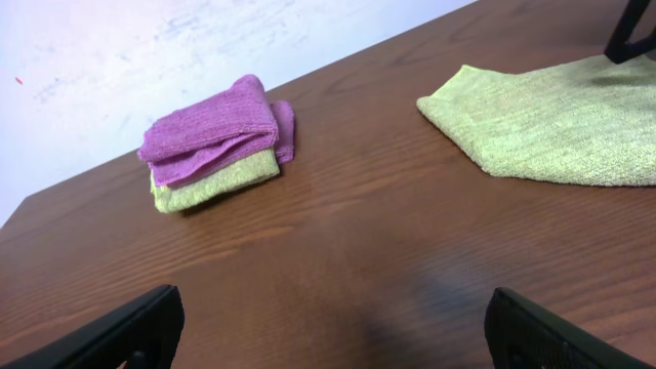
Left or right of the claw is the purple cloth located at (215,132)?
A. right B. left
B
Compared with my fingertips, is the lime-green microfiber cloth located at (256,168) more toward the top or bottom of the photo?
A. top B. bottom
A
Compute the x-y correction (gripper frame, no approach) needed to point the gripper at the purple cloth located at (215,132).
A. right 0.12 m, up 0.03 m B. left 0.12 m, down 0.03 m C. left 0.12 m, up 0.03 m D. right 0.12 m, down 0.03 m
B
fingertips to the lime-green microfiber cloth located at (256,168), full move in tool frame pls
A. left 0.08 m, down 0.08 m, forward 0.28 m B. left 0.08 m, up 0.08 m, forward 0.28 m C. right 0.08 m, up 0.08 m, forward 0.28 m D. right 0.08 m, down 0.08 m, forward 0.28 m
A
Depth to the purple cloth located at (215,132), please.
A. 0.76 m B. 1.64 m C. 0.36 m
C
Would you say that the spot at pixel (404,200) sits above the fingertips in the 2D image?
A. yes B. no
A
